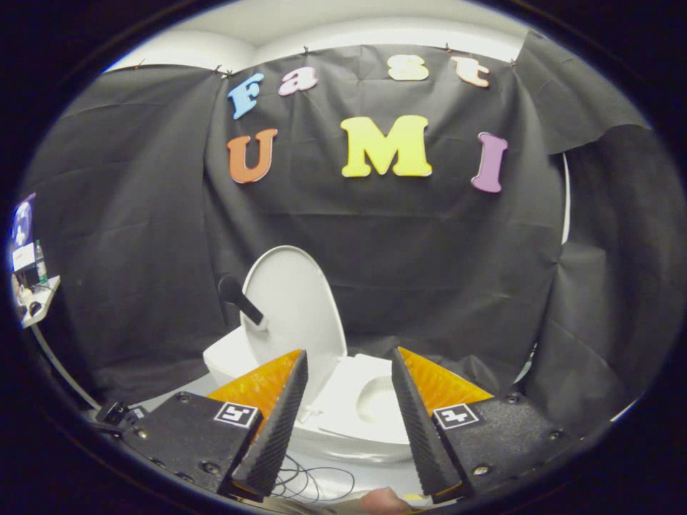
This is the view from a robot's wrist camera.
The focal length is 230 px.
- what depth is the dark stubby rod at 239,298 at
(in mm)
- approx. 351 mm
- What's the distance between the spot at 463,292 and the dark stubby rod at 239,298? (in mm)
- approx. 980 mm
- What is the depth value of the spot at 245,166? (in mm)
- approx. 1135 mm
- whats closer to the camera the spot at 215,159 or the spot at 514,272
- the spot at 514,272
